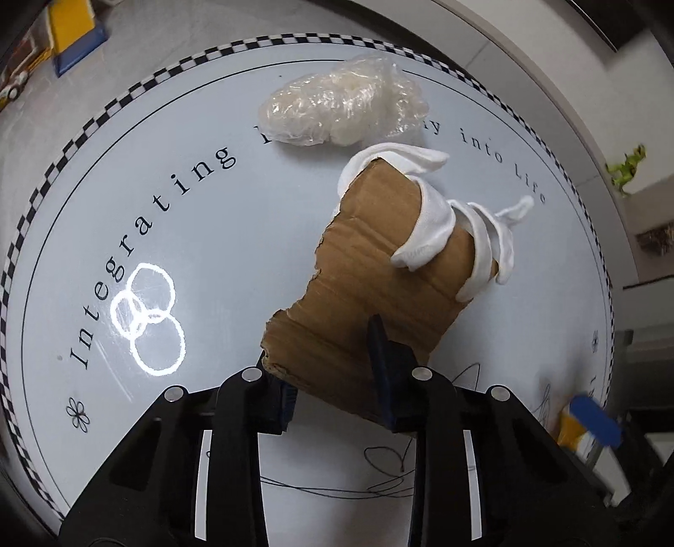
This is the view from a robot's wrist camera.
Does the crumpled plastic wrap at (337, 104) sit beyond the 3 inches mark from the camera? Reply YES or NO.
YES

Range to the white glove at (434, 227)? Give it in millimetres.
97 millimetres

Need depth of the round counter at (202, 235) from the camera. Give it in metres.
0.121 metres

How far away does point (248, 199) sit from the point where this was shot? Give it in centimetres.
13.1 centimetres

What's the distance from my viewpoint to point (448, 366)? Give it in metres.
0.144 metres

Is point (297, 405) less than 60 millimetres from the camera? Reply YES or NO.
NO

